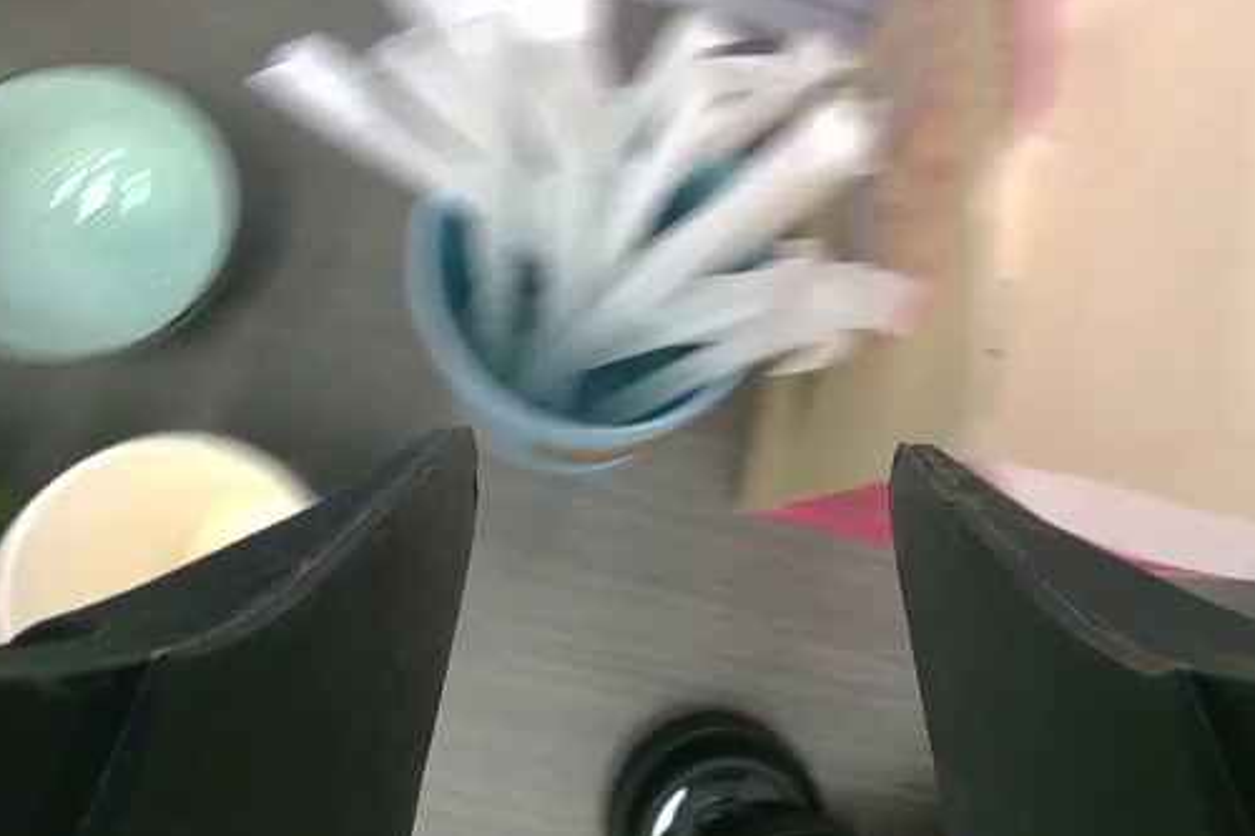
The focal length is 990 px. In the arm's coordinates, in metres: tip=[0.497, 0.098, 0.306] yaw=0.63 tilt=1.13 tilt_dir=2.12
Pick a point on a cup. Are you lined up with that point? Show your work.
Cup: at (149, 505)
Going straight down, the gripper lands at: (573, 550)
Gap right in the image ≈ -0.129 m
Gap up in the image ≈ 0.005 m
Image right, in the arm's axes = (cos(yaw), sin(yaw)) = (cos(0.63), sin(0.63)) = (0.808, 0.589)
Image up, in the arm's axes = (-sin(yaw), cos(yaw)) = (-0.589, 0.808)
Move = gap right × image right + gap up × image up = -0.129 × (0.808, 0.589) + 0.005 × (-0.589, 0.808) = (-0.107, -0.072) m
Target = tip + move = (0.497, 0.098) + (-0.107, -0.072) = (0.390, 0.026) m
Distance to move = √((-0.107)² + (-0.072)²) = 0.129 m
Lined up (within 0.02 m)? 0.129 ≥ 0.02, so no
